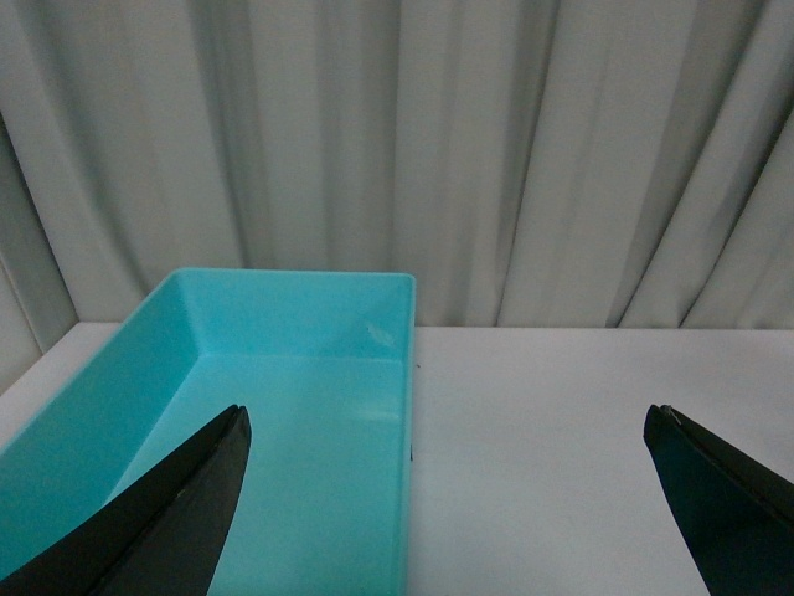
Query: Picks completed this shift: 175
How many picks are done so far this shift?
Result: 175 picks done
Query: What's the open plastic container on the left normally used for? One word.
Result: Storage
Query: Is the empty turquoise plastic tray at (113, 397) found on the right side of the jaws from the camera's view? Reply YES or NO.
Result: NO.
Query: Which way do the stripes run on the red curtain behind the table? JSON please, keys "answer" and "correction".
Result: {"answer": null, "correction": "the curtain is plain pale grey, not red, and has no stripes, just vertical folds"}
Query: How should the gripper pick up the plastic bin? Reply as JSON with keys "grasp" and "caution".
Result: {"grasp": "pinch one side wall at the rim, one finger inside and one outside", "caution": "lift slowly and keep it level, since a one-sided hold can let it tilt"}
